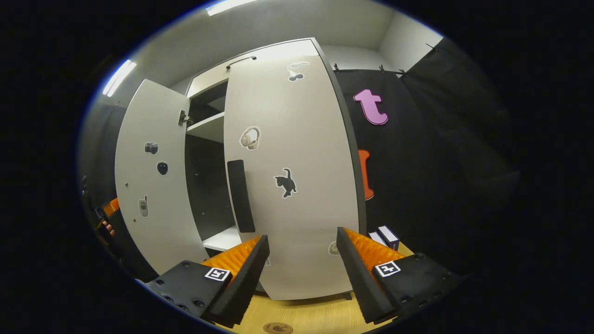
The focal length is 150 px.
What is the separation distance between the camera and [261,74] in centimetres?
30.4

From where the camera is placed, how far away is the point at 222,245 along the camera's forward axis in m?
0.380

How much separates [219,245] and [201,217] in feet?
0.433

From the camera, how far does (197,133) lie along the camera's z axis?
0.429 meters

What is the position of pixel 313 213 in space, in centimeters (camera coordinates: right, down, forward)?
(2.9, 9.1, 26.5)

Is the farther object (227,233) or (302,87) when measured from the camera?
(227,233)

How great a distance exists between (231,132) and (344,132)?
0.240 meters

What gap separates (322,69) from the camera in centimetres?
28.7

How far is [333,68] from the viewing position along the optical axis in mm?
760

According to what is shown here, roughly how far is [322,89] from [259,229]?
1.202ft

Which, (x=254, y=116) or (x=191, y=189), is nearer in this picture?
(x=254, y=116)

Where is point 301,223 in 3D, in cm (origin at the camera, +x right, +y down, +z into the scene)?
(0.7, 11.4, 26.5)

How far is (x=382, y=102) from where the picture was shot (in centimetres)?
68.4

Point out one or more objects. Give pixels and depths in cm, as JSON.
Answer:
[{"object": "cabinet", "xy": [211, 83], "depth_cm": 36.4}]

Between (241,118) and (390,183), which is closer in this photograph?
(241,118)

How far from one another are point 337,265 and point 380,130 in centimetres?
74.4

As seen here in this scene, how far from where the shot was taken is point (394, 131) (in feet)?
2.194

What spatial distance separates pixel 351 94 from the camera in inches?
28.17
